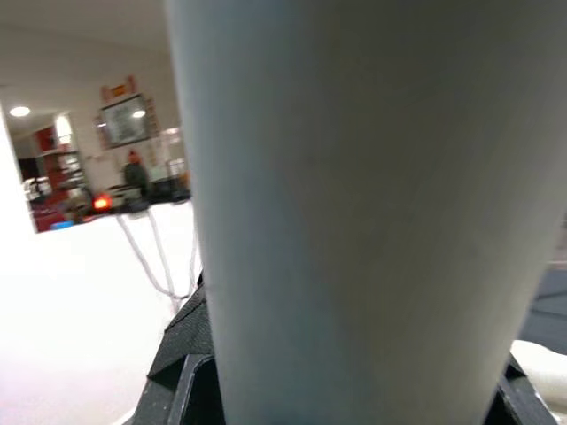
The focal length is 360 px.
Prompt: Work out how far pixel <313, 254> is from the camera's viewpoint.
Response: ~44mm

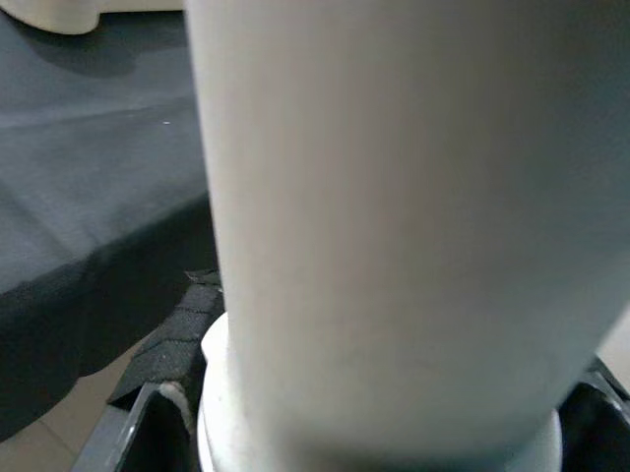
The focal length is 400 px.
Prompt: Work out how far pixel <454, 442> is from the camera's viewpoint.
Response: ~60mm

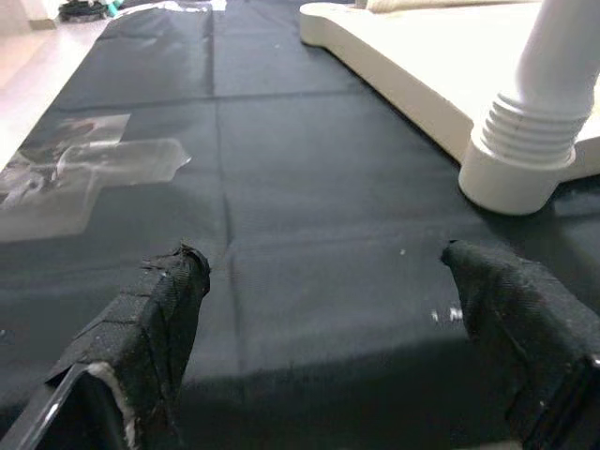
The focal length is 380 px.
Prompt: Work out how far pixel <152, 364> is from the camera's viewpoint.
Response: ~70mm

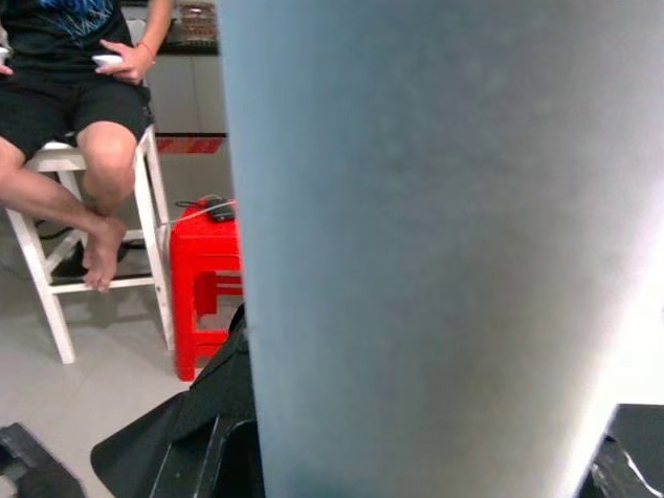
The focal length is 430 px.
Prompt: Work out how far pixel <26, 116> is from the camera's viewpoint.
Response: ~912mm

